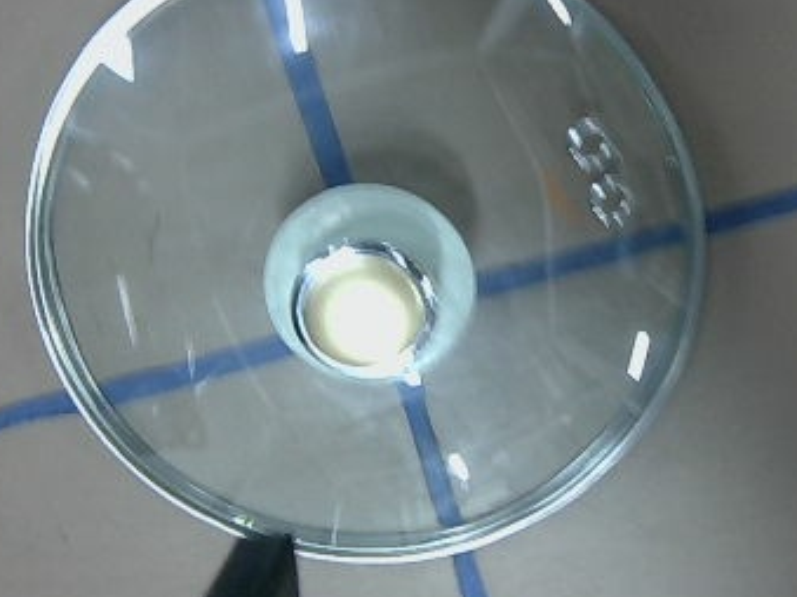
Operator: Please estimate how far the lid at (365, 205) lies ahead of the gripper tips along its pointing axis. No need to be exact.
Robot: 20 centimetres
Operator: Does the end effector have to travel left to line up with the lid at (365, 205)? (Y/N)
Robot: Y
